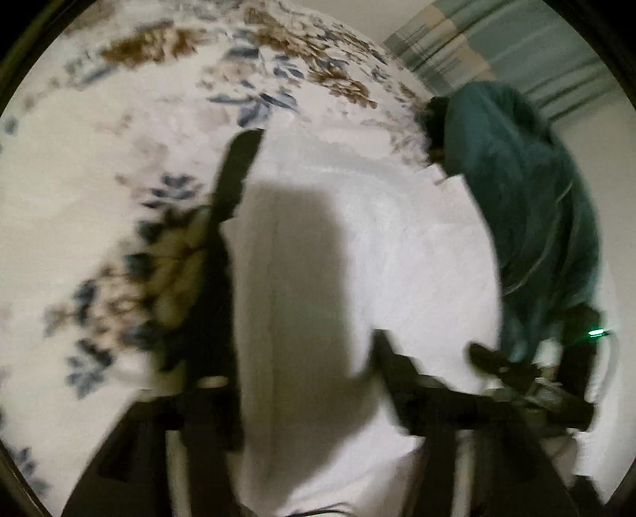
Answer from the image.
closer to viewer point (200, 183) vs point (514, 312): Point (200, 183).
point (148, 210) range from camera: 12.3 cm.
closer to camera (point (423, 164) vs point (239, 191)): Point (239, 191).
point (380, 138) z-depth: 29.9 cm.
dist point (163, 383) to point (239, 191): 13.9 cm.
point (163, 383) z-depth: 10.3 cm.
